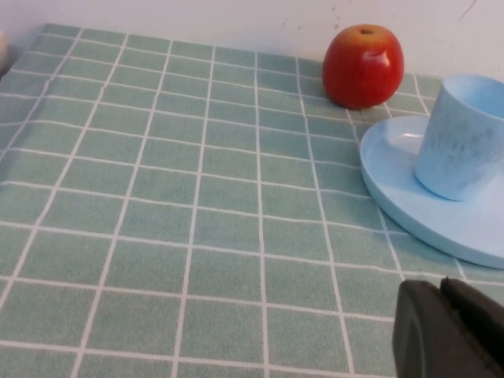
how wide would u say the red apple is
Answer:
79 mm.
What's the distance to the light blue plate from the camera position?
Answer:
374 mm.
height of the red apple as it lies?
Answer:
75 mm.
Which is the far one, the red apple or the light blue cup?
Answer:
The red apple.
